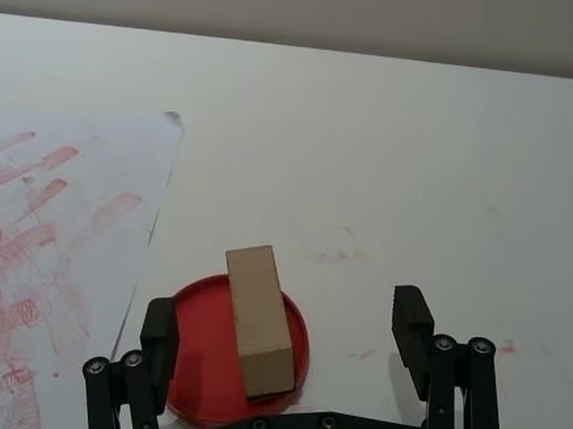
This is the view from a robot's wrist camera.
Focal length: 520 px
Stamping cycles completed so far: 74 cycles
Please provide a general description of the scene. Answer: A wooden block rests on a round red object on a white surface, between the black fingers of a gripper. To the left lies a sheet of white paper covered with reddish marks. A few faint reddish smudges are also visible on the white surface.
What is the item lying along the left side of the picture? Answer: A white sheet of paper with red marks
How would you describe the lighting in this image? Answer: The lighting is soft and rather dim, with no harsh glare.
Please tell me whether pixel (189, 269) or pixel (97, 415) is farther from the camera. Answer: pixel (189, 269)
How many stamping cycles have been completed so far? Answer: A total of 74 cycles have been completed so far.
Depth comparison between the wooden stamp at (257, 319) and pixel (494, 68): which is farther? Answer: pixel (494, 68)
